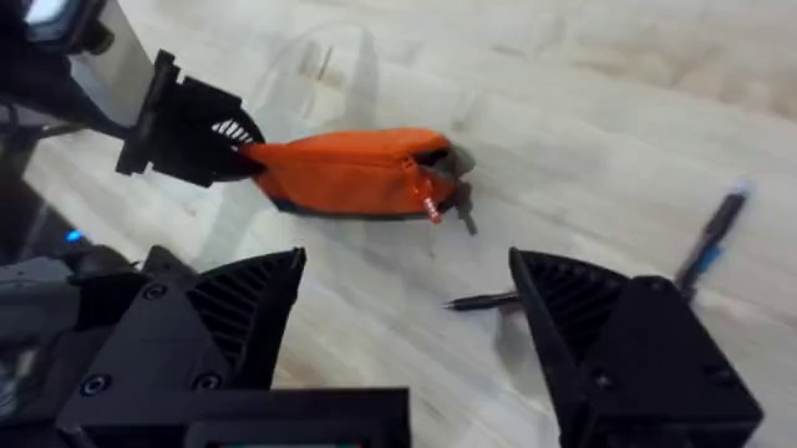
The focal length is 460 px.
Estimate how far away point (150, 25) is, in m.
0.735
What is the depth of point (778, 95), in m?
0.332
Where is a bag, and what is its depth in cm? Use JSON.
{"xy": [371, 174], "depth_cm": 39.0}
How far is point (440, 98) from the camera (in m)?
0.464
